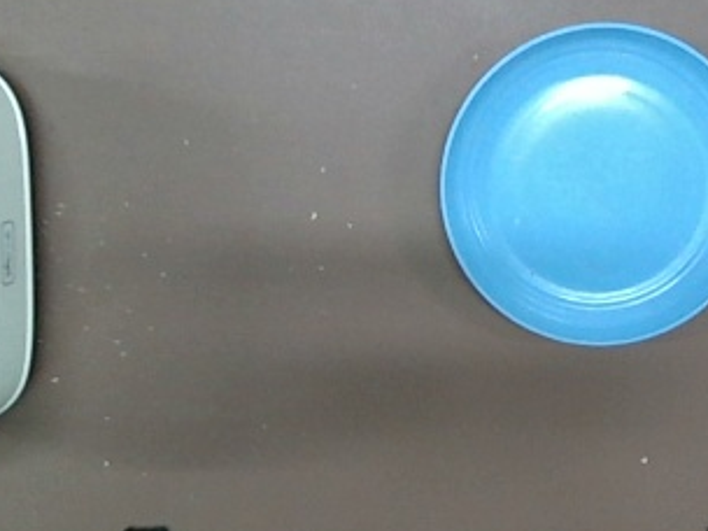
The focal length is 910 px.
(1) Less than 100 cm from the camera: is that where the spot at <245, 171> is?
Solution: yep
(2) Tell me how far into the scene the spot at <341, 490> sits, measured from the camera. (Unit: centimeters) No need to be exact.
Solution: about 62 cm
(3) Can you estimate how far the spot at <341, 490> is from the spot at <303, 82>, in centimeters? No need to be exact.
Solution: about 27 cm
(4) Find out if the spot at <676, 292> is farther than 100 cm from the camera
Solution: nope
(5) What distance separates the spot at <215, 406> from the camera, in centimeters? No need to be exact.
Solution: about 62 cm
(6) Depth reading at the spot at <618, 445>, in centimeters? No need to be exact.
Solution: about 59 cm
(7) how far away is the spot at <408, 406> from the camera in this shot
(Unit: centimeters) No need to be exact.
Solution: about 60 cm
